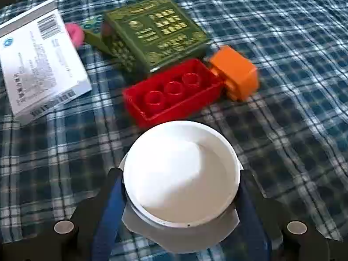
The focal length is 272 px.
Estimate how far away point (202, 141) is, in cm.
12.3
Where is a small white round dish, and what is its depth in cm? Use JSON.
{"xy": [181, 174], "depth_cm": 11.4}
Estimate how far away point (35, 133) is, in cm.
18.3
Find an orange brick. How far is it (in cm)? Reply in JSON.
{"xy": [236, 72], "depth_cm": 18.9}
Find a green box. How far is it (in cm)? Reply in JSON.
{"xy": [156, 33], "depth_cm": 20.4}
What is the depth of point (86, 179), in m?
0.162
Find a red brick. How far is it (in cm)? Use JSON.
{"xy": [174, 92], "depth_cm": 19.4}
